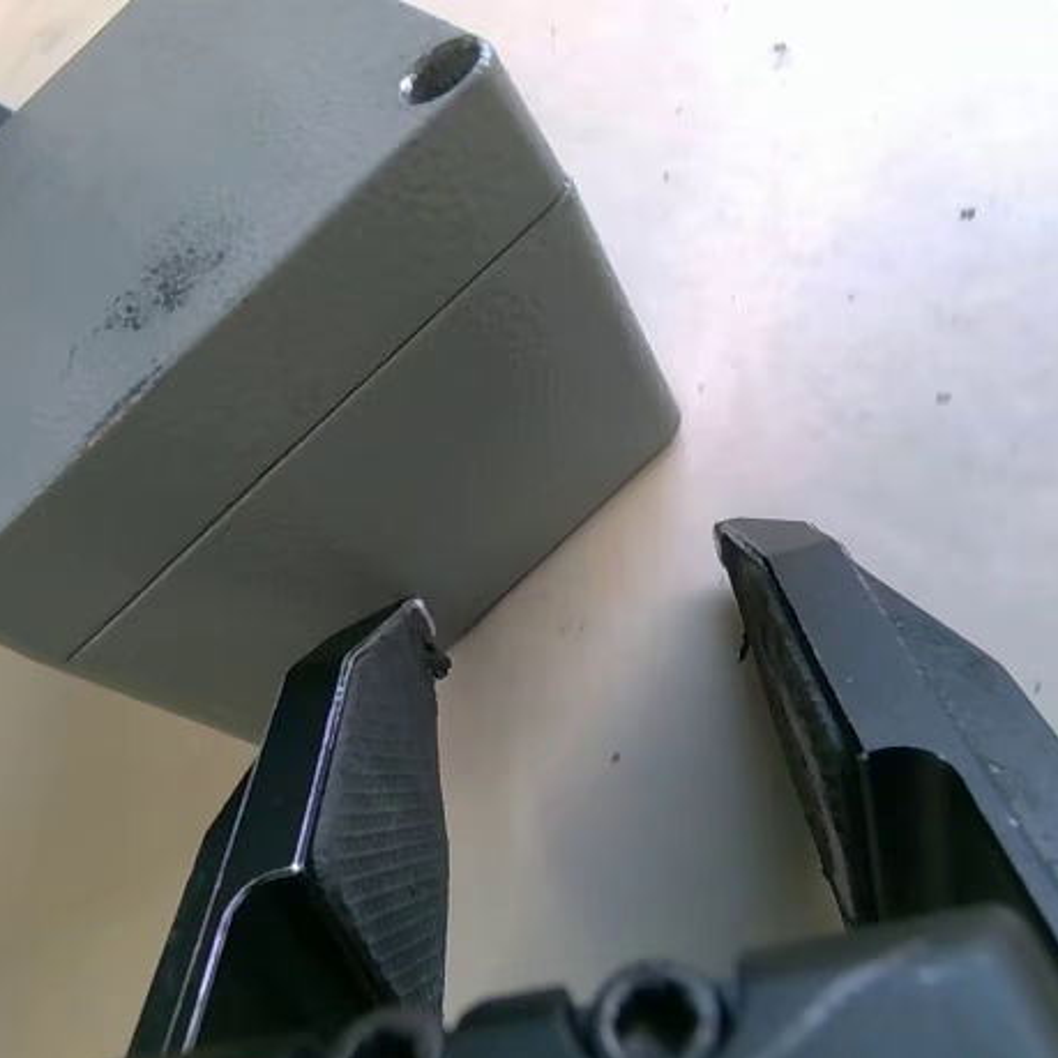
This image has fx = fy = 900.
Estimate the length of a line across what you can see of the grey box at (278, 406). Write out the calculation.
Physical size ~ 9.0 cm
Edge pixels: (12, 119), (476, 619)
Apparent size = sqrt((476 - 12)**2 + (619 - 119)**2) = 682 px
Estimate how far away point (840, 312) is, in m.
0.12
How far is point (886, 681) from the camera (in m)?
0.07
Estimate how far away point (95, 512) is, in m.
0.08
